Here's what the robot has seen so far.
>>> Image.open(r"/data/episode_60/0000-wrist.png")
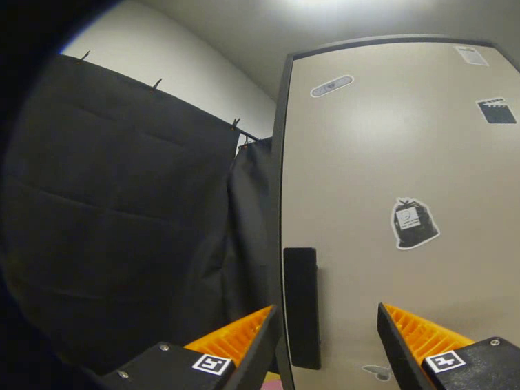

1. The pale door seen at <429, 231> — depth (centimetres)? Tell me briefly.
Depth: 15.0 cm.
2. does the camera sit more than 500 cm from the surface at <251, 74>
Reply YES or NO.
NO
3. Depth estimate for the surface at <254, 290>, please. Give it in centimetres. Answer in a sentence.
The surface at <254, 290> sits about 93.4 cm away.
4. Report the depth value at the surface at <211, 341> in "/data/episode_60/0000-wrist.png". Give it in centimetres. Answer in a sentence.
The camera is 8.9 cm from the surface at <211, 341> in "/data/episode_60/0000-wrist.png".
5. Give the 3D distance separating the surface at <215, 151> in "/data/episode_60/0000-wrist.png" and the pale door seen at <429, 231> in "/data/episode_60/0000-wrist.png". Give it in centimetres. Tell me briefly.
~143.7 cm
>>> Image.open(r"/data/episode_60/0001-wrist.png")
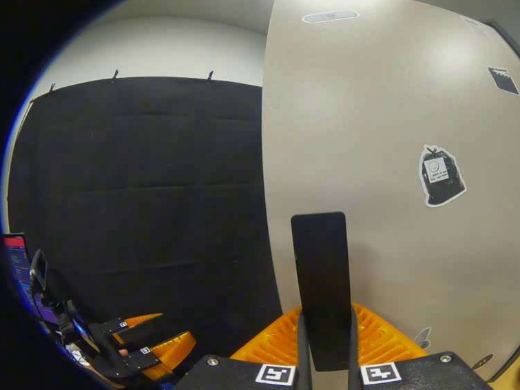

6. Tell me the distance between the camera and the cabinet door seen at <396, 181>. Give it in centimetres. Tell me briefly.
Roughly 14.2 cm from the viewpoint.
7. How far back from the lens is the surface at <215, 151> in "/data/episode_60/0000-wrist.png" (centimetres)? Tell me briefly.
Maybe 146.0 cm.
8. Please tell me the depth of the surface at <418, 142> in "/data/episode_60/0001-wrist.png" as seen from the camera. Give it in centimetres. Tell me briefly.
Depth: 13.1 cm.
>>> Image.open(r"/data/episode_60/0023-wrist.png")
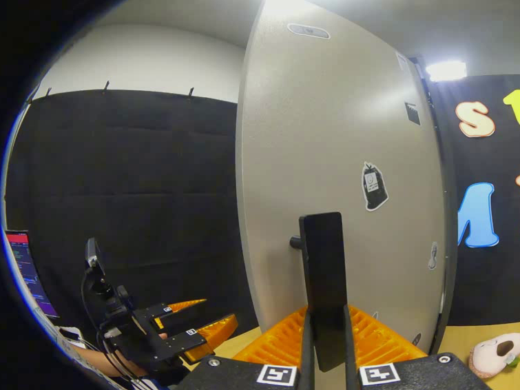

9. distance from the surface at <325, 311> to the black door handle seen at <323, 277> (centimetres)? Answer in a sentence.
The distance is about 2.7 cm.
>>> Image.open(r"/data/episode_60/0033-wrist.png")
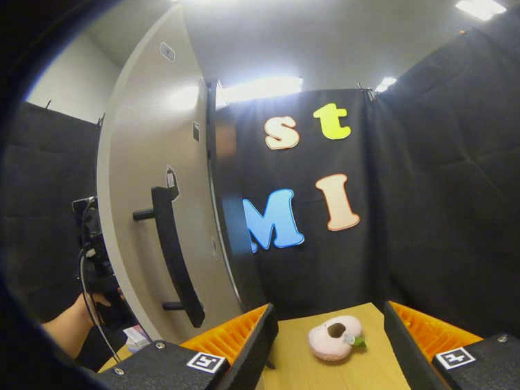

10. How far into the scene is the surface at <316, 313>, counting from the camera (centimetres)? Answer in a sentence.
That's 88.9 cm.
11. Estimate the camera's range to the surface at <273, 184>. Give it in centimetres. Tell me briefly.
Roughly 108.3 cm.
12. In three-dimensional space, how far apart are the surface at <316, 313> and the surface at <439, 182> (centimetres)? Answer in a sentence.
I'd say 87.1 cm.
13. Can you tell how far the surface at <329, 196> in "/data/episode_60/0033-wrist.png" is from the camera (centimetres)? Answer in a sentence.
It's 101.8 cm away.
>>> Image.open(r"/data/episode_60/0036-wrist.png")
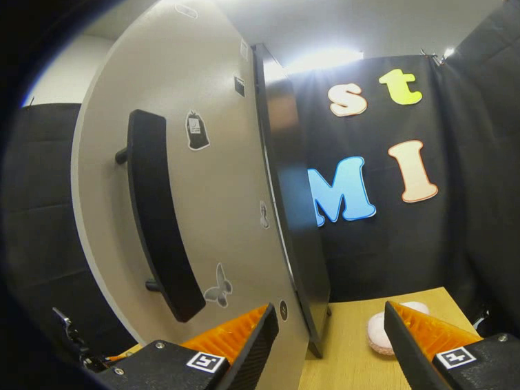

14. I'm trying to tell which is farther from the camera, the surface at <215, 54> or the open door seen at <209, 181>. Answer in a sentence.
The surface at <215, 54> is farther.
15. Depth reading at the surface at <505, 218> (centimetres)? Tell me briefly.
Close to 37.2 cm.
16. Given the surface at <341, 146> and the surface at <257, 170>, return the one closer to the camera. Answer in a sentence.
The surface at <257, 170> is nearer.
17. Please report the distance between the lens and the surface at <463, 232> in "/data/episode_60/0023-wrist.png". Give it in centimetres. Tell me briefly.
Looks like 56.6 cm.
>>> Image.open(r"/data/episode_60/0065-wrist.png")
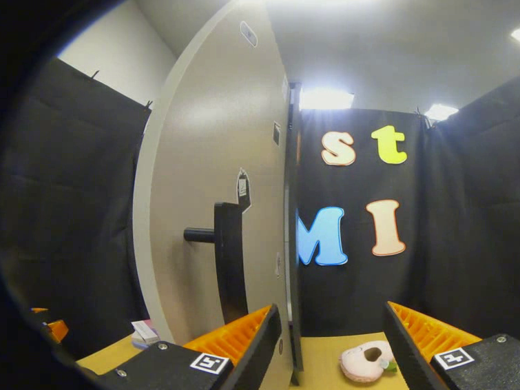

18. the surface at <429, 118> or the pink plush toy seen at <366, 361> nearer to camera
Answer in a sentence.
The pink plush toy seen at <366, 361> is closer to the camera.
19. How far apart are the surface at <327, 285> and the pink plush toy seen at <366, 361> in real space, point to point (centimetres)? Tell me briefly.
Approximately 47.6 cm.
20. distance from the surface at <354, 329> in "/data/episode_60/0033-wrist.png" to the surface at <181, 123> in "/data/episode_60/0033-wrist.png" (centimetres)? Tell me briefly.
Around 72.0 cm, point to point.
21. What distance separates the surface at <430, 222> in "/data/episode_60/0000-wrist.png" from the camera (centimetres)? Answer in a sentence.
The camera is 15.2 cm from the surface at <430, 222> in "/data/episode_60/0000-wrist.png".
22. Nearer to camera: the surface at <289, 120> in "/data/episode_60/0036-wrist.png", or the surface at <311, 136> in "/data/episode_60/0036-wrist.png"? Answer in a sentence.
It looks like the surface at <289, 120> in "/data/episode_60/0036-wrist.png" is nearer.
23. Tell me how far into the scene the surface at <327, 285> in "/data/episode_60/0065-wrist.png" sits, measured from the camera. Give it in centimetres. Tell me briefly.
Depth: 85.2 cm.
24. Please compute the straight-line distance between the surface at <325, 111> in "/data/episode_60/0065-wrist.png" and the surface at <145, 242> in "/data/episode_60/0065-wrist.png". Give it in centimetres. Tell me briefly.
Somewhere around 134.8 cm.
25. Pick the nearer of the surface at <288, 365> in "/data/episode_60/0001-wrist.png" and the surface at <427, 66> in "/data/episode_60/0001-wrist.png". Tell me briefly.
Should be the surface at <288, 365> in "/data/episode_60/0001-wrist.png".
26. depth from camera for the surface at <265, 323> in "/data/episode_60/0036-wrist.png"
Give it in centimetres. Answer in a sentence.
The camera is 11.8 cm from the surface at <265, 323> in "/data/episode_60/0036-wrist.png".
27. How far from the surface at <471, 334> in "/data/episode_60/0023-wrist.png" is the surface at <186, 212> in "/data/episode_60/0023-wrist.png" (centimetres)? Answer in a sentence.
They're about 129.6 cm apart.
